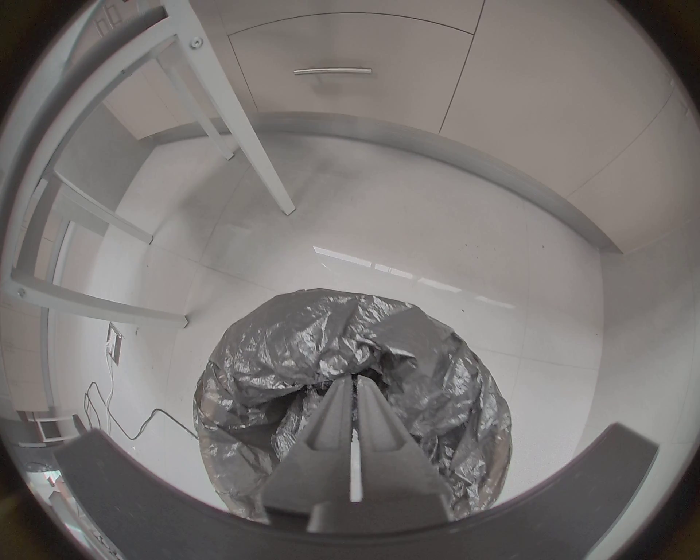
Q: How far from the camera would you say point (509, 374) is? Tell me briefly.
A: The camera is separated from point (509, 374) by 31.4 centimetres.
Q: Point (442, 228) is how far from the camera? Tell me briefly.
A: From where the picture was taken, point (442, 228) is about 39.3 centimetres away.
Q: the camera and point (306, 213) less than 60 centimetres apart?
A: Yes
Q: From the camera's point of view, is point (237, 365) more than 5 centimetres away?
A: Yes
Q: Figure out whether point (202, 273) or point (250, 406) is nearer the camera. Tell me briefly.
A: Between point (250, 406) and point (202, 273), the lens is nearest to point (250, 406).
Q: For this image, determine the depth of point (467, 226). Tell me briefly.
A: The depth of point (467, 226) is 39.4 centimetres.
